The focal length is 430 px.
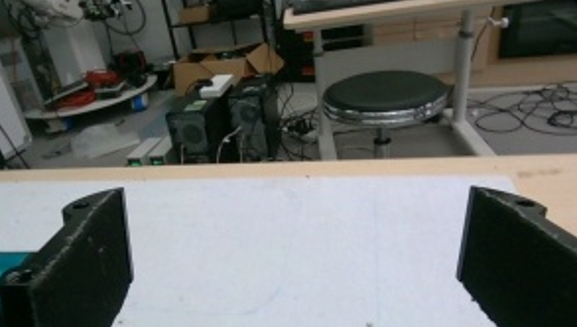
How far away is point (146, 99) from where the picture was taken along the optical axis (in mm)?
3157

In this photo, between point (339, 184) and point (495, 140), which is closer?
point (339, 184)

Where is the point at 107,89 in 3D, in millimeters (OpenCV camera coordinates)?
(-1238, -504, 2849)

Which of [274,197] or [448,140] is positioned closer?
[274,197]

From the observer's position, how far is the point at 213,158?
174.9 centimetres

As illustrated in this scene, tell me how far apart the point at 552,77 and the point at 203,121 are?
6.051 ft

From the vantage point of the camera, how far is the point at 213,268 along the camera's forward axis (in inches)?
13.76

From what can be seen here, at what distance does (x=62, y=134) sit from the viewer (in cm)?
269.2

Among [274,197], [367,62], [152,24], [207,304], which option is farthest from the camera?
[152,24]

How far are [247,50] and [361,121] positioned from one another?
1939mm

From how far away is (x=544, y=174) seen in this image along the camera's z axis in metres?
0.43

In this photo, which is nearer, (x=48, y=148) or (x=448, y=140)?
(x=448, y=140)

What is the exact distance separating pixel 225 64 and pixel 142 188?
2191 mm

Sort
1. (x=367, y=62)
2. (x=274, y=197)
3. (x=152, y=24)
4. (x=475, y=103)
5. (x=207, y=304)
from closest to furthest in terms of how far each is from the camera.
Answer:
1. (x=207, y=304)
2. (x=274, y=197)
3. (x=367, y=62)
4. (x=475, y=103)
5. (x=152, y=24)

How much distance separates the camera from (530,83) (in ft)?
7.83

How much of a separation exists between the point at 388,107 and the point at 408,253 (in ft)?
2.51

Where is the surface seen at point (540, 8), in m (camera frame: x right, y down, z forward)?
(1.229, -0.755, 2.259)

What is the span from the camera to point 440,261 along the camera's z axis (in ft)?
1.09

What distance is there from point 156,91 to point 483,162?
3163mm

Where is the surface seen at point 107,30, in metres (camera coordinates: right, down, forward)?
(-1.450, -1.062, 3.359)

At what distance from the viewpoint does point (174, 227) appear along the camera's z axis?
1.351 ft

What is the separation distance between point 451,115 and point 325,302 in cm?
184.2

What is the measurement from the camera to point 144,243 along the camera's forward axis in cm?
39.2
